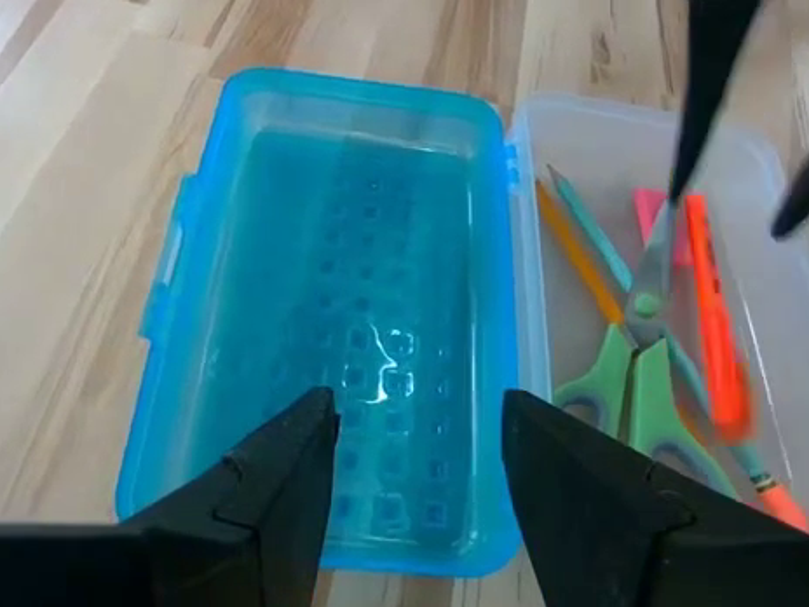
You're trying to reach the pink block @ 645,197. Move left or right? Right
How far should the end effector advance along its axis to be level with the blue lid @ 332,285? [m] Roughly 0.152 m
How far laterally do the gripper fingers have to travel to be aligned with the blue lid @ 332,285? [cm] Left by 3.1 cm
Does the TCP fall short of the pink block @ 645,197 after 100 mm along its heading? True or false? True
